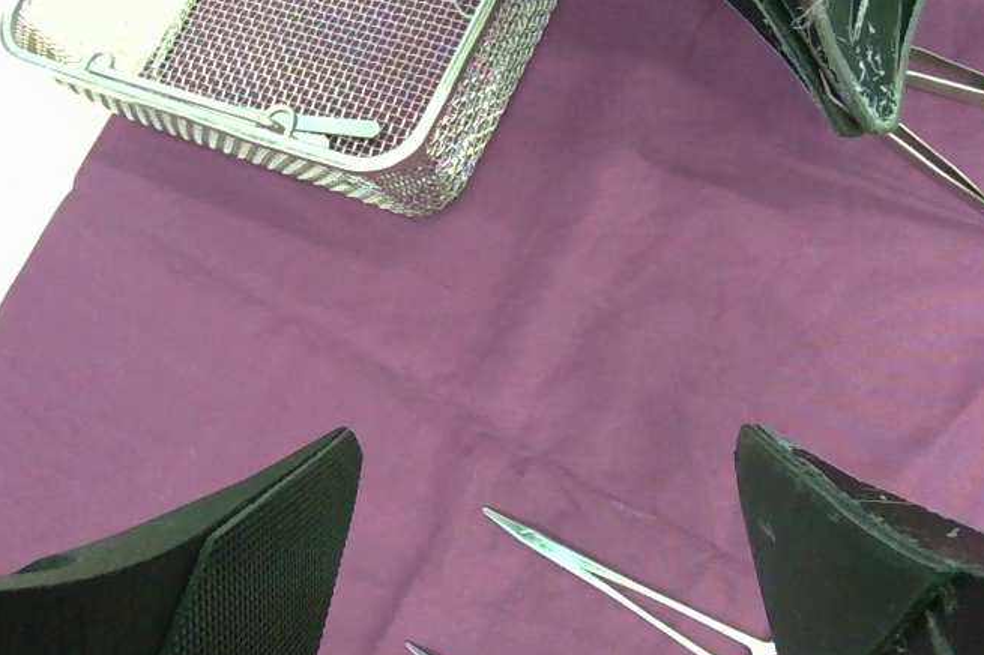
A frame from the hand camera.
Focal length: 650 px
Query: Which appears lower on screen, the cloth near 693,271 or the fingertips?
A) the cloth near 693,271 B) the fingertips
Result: B) the fingertips
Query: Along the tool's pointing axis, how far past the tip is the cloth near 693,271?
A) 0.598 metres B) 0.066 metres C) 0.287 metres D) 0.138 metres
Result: D) 0.138 metres
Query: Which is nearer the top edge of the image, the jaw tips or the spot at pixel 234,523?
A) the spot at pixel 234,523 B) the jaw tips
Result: B) the jaw tips
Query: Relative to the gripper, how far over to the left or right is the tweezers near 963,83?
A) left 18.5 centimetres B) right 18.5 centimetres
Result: B) right 18.5 centimetres
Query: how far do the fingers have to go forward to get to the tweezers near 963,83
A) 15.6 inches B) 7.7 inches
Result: B) 7.7 inches
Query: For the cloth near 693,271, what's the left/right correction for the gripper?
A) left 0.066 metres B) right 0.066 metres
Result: B) right 0.066 metres
